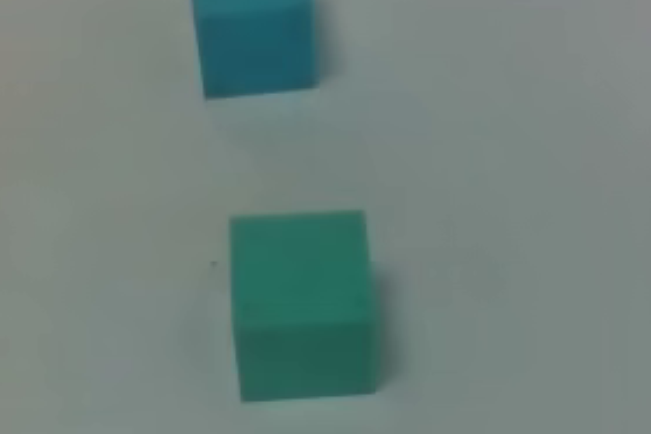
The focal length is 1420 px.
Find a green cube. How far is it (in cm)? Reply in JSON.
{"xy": [306, 332], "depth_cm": 40.0}
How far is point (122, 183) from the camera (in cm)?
48.3
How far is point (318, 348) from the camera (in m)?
0.408
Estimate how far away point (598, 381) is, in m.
0.430
